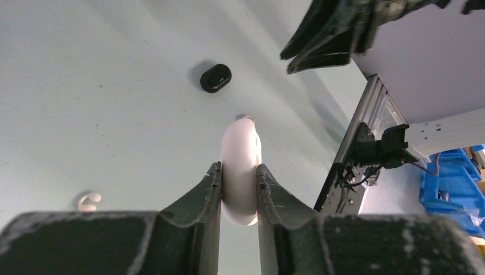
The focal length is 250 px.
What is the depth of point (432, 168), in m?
0.838
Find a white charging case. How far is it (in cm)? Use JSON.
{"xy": [240, 138], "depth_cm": 14.5}
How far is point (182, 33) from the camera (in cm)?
43.6
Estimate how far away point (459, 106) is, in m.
0.748
